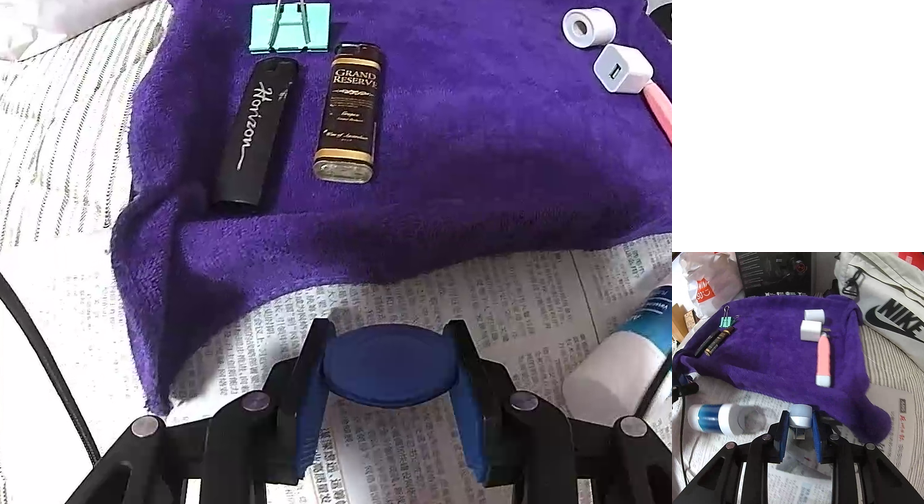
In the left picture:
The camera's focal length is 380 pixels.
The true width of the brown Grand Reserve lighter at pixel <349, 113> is 2.4 centimetres.
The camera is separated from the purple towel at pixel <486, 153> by 16.1 centimetres.
